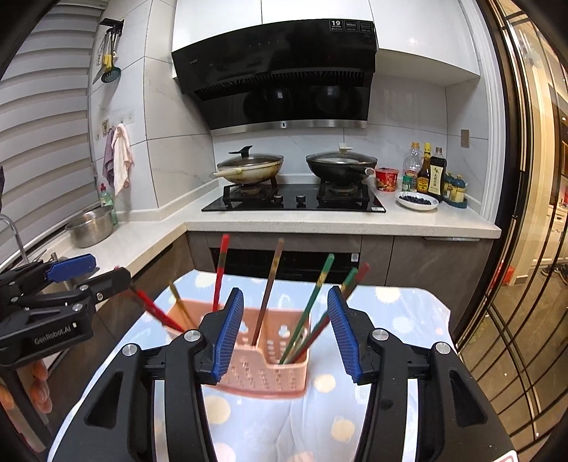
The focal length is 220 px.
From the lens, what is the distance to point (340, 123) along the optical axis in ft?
3.379

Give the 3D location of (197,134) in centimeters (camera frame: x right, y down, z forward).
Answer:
(-49.1, -58.5, 106.7)

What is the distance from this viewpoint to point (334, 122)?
3.382 feet

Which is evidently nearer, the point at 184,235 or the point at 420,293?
the point at 420,293

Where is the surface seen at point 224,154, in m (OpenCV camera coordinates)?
(-0.378, -0.529, 1.268)

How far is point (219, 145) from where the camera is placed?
1.244m

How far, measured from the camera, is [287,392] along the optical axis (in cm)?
27.0

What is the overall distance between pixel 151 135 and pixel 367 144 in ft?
3.587

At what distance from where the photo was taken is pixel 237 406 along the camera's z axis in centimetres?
26.0

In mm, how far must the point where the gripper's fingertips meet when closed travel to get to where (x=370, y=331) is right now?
61

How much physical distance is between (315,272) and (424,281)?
18.33 inches

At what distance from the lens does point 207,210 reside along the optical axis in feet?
2.978

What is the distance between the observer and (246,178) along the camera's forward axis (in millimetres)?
932

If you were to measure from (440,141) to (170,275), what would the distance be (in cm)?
156.6

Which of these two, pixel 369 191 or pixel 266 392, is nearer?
pixel 266 392

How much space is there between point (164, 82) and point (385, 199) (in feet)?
3.854

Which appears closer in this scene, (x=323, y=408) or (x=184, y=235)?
(x=323, y=408)

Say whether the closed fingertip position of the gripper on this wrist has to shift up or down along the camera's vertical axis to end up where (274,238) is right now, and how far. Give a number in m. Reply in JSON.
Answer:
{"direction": "up", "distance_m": 0.038}

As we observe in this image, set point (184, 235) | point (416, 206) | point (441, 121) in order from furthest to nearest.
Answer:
point (441, 121) → point (184, 235) → point (416, 206)

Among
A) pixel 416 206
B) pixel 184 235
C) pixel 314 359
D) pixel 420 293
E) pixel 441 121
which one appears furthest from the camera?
pixel 441 121

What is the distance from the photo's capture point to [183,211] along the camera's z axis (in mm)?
935

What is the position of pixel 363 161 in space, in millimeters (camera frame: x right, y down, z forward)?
(319, -316, 822)

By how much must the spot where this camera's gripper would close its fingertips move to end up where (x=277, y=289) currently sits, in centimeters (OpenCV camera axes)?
(-2.1, 8.0, 37.4)

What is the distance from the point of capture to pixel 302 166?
1226 mm

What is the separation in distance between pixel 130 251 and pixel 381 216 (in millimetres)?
884

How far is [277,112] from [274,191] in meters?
0.436

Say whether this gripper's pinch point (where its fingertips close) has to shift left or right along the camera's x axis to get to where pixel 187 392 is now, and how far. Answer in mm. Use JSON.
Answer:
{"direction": "left", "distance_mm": 31}
